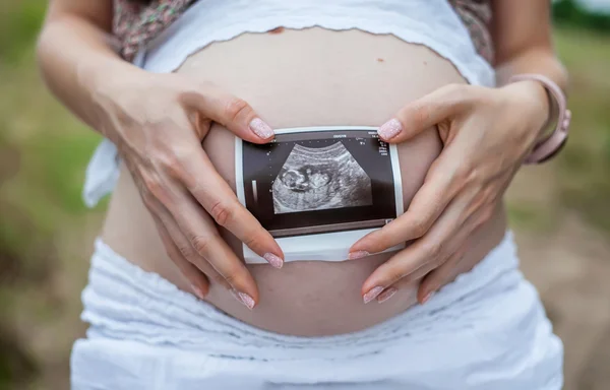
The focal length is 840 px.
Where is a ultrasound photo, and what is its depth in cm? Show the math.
Location: (320, 181)
Edges: (237, 181), (400, 181)
Size in pixels = 400 − 237 = 163 px
Actual size ≈ 10.8 cm
Depth = focal length × actual size ÷ size in pixels = 840 × 10.8 ÷ 163 = 55.7 cm
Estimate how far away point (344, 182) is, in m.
0.561
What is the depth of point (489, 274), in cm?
65.6
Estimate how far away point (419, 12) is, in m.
0.645
